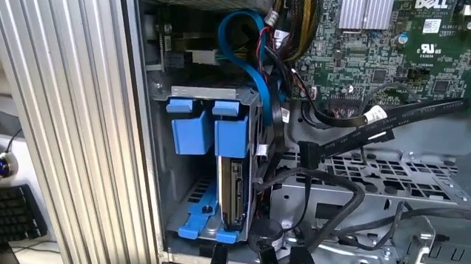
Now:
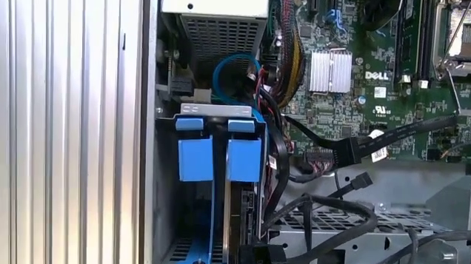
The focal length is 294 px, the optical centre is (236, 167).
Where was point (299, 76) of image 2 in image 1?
[313, 28]
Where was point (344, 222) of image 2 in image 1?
[356, 174]
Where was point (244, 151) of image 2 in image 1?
[230, 132]
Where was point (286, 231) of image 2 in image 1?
[289, 185]
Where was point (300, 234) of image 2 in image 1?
[301, 188]
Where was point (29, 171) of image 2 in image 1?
[85, 108]
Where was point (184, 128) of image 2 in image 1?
[173, 111]
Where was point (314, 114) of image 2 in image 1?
[343, 56]
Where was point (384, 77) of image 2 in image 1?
[442, 4]
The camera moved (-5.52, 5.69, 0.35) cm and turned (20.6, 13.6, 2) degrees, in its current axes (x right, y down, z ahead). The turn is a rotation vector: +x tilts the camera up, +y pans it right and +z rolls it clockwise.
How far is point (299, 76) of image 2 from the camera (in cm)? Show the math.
Match in image 1: (313, 28)
Lens distortion: small
Corrected for the turn = (313, 28) rotated by (-20.6, -13.6, -2) degrees = (235, 144)
Parallax in y = 144 - 76 = 68 px
Pixels from centre = 144 - 167 = -23 px
Depth = (focal length * move down - pixels from centre * move ahead) / parallax = (294 * 5.69 - (-23) * 0.35) / 68 = (1672.86 - (-8.05)) / 68 = 1680.91 / 68 = 24.7 cm
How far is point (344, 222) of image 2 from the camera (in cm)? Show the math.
Match in image 1: (356, 174)
Lens distortion: small
Corrected for the turn = (356, 174) rotated by (-20.6, -13.6, -2) degrees = (287, 279)
Parallax in x = 287 - 344 = -57 px
Pixels from centre = 287 - 236 = 51 px
Depth = (focal length * move right - pixels from centre * move ahead) / parallax = (294 * (-5.52) - 51 * 0.35) / (-57) = (-1622.88 - 17.85) / (-57) = -1640.73 / (-57) = 28.8 cm
